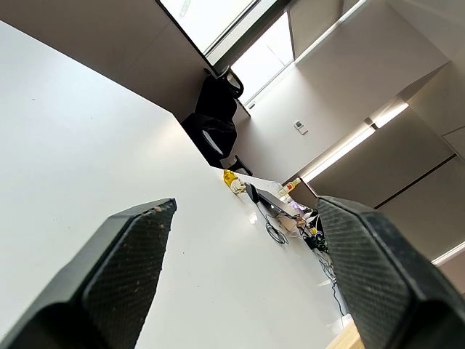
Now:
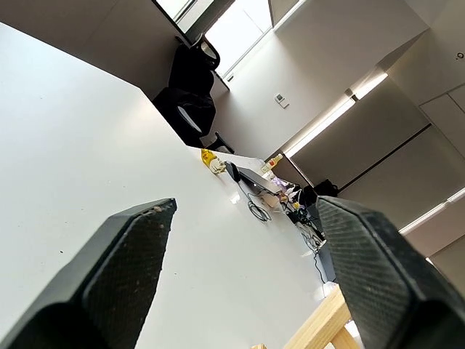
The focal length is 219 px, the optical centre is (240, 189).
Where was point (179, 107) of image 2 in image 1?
[203, 131]
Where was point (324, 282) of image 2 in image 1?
[343, 314]
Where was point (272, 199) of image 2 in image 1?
[289, 222]
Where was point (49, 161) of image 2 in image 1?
[97, 173]
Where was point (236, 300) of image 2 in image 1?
[254, 320]
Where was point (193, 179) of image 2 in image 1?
[215, 198]
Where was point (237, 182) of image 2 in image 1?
[256, 203]
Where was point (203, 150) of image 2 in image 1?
[225, 171]
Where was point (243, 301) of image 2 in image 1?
[261, 322]
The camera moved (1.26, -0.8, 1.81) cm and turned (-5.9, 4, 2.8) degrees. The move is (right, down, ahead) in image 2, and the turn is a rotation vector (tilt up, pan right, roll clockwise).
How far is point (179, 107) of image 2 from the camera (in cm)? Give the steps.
Same point in image 1: (203, 131)
Lens distortion: small
Corrected for the turn = (203, 131) rotated by (5.9, -4, -2.8) degrees = (182, 107)
Parallax in x = 182 - 179 = 3 px, too small to triangulate
Depth by eye ≈ 133.0 cm
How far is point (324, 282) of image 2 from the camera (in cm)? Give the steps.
Same point in image 1: (343, 314)
Lens distortion: small
Corrected for the turn = (343, 314) rotated by (5.9, -4, -2.8) degrees = (325, 278)
Parallax in y = 278 - 282 = -4 px, too small to triangulate
Depth by eye ≈ 92.4 cm
